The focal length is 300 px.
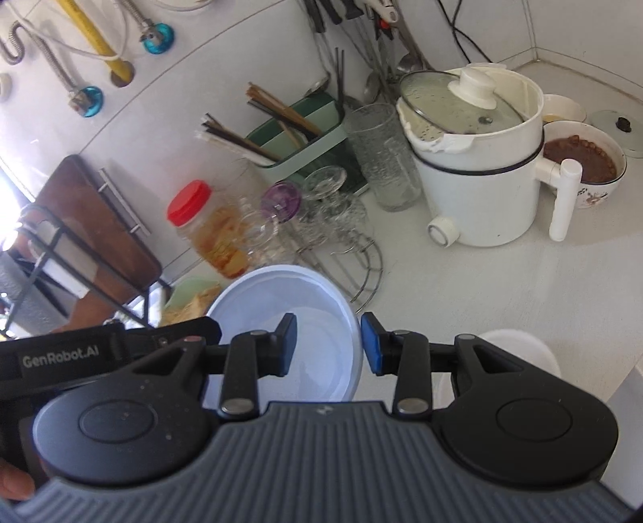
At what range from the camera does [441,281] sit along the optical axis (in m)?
0.352

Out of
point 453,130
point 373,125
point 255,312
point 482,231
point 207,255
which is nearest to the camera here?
point 255,312

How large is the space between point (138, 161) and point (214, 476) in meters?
0.540

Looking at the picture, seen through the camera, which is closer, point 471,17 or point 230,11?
point 230,11

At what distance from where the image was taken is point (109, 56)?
0.276m

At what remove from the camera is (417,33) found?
0.464 metres

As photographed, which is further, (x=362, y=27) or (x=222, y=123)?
(x=222, y=123)

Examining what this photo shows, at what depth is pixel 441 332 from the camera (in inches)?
12.29

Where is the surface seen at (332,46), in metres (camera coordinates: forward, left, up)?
(0.402, -0.011, 0.323)

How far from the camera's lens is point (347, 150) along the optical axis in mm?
456

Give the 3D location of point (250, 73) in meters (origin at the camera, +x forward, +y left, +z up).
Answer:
(0.425, 0.125, 0.290)

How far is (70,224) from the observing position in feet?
1.286

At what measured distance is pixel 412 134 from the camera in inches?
11.58

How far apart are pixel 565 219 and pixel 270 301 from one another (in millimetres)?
322

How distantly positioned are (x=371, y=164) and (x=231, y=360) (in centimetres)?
36.3

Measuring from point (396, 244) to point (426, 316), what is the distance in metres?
0.124

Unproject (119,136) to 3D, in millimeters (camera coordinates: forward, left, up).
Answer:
(394, 355, 190)

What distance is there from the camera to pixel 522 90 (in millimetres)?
265

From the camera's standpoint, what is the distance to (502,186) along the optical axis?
0.865 feet

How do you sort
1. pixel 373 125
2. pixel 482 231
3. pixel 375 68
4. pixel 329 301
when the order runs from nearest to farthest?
pixel 329 301
pixel 482 231
pixel 373 125
pixel 375 68

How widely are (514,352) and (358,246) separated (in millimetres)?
271

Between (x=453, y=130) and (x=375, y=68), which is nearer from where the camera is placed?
(x=453, y=130)

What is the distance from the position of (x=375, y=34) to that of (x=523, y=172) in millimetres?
295
